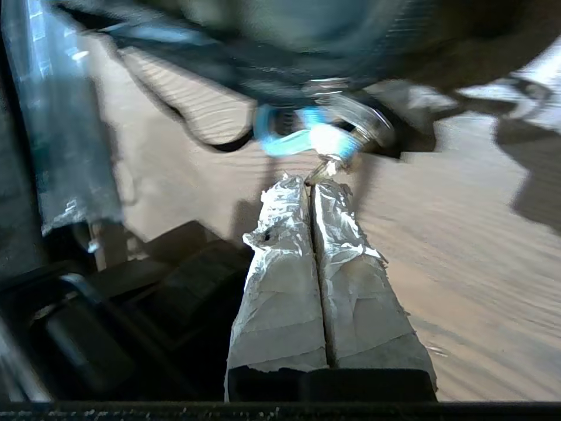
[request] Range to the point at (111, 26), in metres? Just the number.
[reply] 0.203
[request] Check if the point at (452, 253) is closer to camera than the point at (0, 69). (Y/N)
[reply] Y
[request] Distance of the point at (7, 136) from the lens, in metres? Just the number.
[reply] 0.609
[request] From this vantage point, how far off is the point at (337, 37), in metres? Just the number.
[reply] 0.126
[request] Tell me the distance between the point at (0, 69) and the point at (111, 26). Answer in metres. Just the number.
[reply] 0.511
